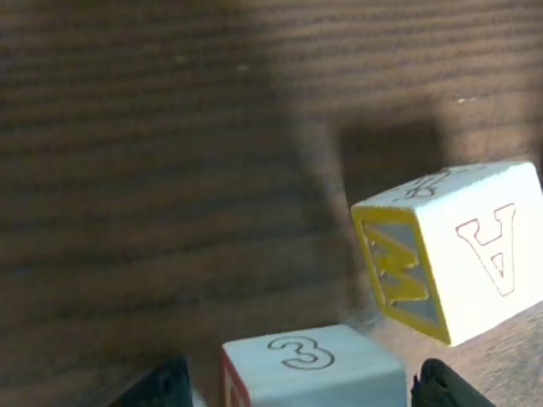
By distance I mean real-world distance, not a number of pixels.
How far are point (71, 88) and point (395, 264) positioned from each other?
76mm

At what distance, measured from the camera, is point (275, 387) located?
7.6 cm

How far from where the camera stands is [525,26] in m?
0.127

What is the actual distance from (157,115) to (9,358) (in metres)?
0.057

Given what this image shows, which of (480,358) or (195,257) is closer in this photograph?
(195,257)

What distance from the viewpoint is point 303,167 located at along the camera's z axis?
0.358 ft

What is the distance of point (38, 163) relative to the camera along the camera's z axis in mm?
94

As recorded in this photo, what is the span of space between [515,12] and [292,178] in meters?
0.082

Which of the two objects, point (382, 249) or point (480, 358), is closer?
point (382, 249)

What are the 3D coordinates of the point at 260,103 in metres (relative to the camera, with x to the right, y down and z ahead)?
(-0.002, -0.023, 0.106)

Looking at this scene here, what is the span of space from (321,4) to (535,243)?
0.072 meters

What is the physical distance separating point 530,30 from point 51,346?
0.146 meters

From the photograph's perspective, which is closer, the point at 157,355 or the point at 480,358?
the point at 157,355

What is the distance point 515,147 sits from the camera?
0.417 feet

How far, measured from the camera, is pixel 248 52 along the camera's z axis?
0.345 ft

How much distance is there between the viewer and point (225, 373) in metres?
0.099

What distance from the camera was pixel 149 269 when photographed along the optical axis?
0.327ft

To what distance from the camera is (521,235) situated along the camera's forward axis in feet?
0.295

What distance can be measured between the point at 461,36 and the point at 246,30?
0.059 m

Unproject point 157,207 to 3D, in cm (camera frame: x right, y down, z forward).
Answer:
(-2.4, 0.1, 10.0)

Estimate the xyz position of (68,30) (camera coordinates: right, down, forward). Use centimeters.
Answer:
(-4.0, -3.4, 9.5)
